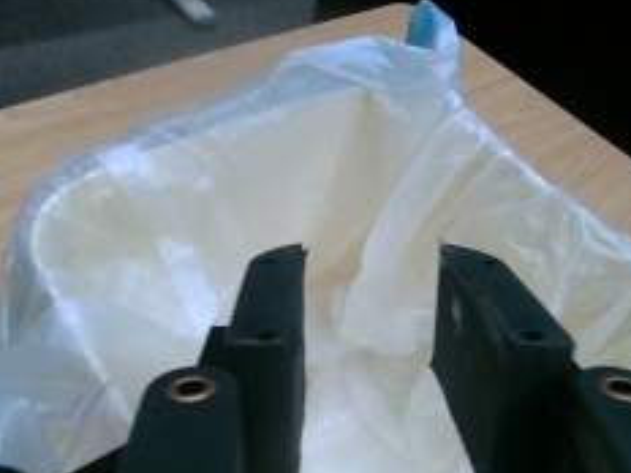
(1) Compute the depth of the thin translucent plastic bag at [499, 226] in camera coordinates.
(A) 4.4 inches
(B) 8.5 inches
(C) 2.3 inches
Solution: B
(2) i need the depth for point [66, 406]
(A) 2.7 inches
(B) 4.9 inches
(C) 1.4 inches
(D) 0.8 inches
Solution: B
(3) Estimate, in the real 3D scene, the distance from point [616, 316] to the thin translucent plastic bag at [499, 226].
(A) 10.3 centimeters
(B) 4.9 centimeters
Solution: B
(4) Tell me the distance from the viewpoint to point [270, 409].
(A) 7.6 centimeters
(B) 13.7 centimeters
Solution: A
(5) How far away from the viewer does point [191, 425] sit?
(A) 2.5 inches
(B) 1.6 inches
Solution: A
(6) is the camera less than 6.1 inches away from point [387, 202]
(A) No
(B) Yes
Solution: A
